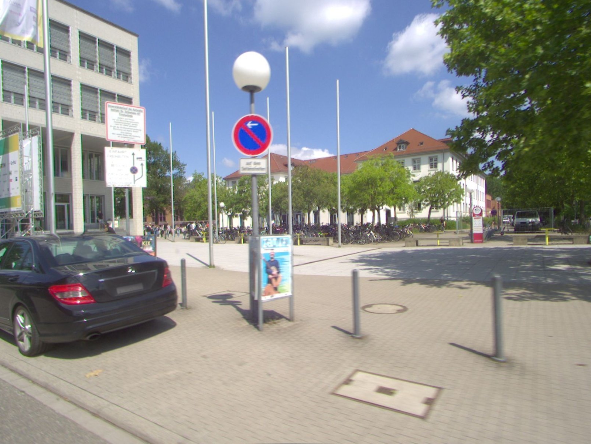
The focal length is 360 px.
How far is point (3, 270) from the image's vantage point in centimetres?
485

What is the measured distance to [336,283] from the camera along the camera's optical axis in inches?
354

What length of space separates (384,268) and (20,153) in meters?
14.9

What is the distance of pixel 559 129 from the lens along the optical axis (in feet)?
23.5

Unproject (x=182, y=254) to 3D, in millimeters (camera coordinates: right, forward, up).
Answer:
(-5948, 18968, -1636)

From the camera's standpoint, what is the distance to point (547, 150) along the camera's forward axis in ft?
28.3

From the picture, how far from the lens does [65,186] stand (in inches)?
1342

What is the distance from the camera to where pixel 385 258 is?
14.9 metres

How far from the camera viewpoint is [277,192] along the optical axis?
105 ft

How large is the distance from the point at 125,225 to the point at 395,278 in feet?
107

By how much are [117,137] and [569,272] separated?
35.4 ft

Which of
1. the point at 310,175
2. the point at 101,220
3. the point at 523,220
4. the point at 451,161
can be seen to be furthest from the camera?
the point at 451,161

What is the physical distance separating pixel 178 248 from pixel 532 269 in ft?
63.2

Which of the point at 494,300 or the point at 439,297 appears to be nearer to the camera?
the point at 494,300

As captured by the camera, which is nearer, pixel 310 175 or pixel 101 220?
pixel 310 175

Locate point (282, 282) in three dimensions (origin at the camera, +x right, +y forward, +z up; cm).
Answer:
(-19, 522, -84)

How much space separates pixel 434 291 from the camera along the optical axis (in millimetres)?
7439

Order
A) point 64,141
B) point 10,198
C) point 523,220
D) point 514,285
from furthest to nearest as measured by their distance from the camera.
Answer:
point 64,141 → point 523,220 → point 10,198 → point 514,285

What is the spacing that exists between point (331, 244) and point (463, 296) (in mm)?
17331

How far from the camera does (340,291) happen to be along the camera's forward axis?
7.86 meters

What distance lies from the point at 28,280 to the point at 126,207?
75918 millimetres

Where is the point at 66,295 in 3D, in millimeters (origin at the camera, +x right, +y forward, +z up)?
(-2604, 4056, -795)

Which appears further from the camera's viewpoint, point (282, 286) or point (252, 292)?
point (252, 292)
